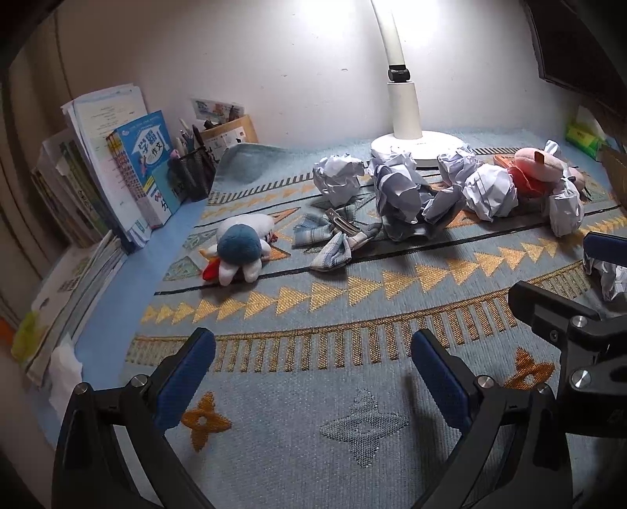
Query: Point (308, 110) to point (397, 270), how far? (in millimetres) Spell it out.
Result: three hundred fifty millimetres
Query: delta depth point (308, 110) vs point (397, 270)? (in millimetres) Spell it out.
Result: two hundred two millimetres
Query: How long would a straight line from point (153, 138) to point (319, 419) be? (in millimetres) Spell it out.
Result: four hundred ninety-three millimetres
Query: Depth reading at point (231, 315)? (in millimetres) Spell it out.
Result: one hundred seventy-nine millimetres
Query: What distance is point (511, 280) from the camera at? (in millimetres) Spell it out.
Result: one hundred twenty-nine millimetres
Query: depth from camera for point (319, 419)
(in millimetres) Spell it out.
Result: one hundred seven millimetres
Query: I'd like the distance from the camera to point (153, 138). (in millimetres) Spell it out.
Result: three hundred thirty-eight millimetres
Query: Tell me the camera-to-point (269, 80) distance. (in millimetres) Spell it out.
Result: three hundred thirty-four millimetres
